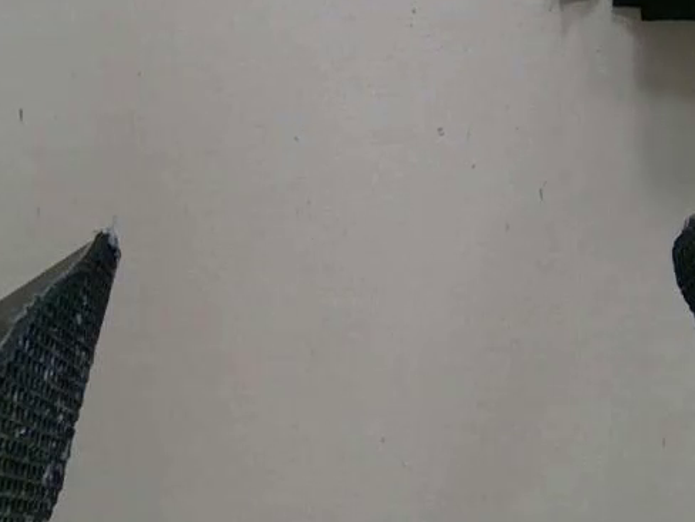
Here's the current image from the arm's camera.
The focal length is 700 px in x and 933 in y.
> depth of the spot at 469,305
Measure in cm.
roughly 56 centimeters
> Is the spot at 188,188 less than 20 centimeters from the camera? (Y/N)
N
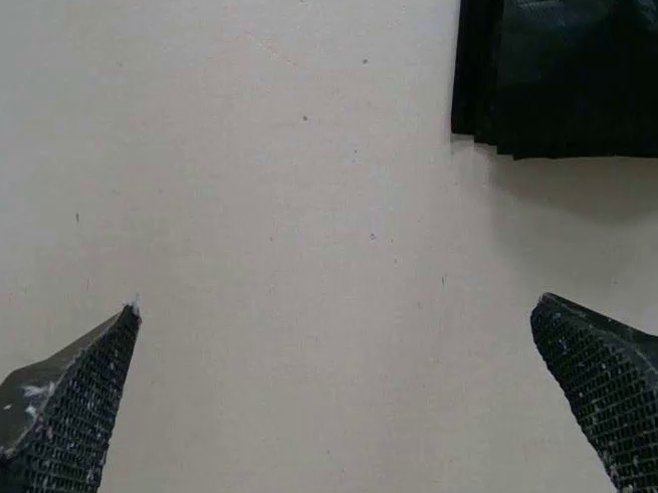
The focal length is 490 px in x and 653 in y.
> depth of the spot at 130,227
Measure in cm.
roughly 54 centimeters
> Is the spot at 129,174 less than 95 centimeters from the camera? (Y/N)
Y
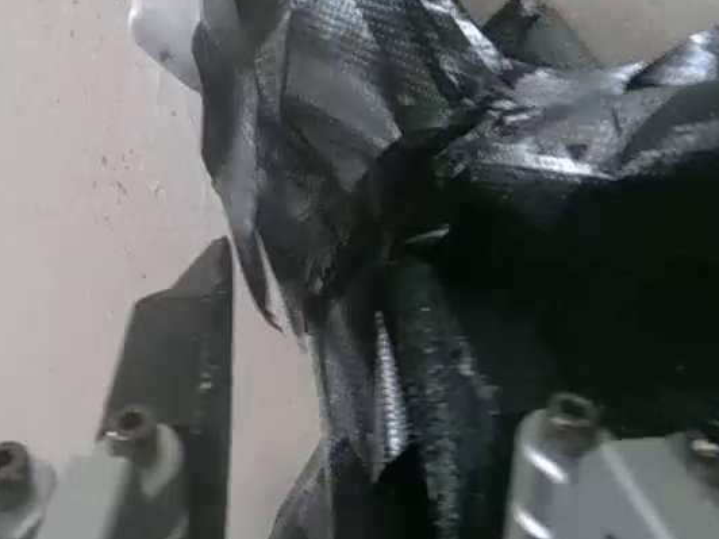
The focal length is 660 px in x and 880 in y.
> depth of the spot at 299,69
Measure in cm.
roughly 11 centimeters
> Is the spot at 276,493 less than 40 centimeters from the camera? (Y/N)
Y
